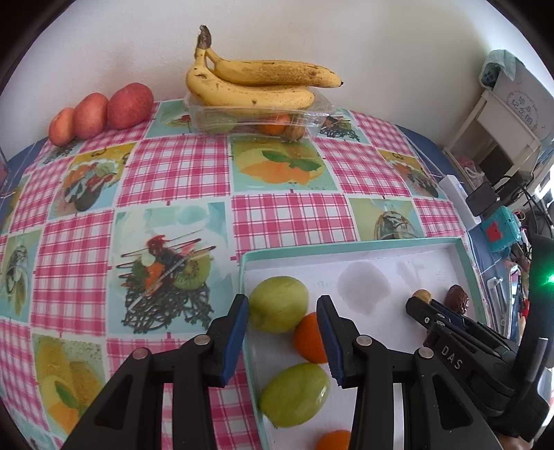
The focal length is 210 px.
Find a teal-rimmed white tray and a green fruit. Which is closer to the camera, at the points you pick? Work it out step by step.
Teal-rimmed white tray: at (346, 245), depth ≈ 17.1 cm
Green fruit: at (279, 304), depth ≈ 12.8 cm
Compare the depths: 12.8 < 17.1
Answer: green fruit
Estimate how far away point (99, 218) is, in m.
0.157
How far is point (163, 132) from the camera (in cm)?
23.5
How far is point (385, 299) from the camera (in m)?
0.184
